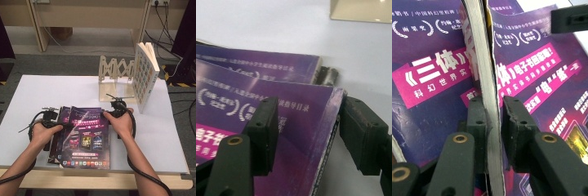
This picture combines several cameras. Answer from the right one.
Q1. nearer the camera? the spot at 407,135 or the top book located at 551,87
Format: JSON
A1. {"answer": "spot at 407,135"}

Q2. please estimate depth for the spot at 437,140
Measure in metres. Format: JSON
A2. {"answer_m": 0.101}

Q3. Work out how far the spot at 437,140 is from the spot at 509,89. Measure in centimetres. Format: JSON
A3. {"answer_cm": 6.7}

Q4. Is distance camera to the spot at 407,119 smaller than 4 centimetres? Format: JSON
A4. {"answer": false}

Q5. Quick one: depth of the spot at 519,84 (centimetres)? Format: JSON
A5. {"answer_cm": 15.2}

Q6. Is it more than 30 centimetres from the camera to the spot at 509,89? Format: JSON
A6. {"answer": false}

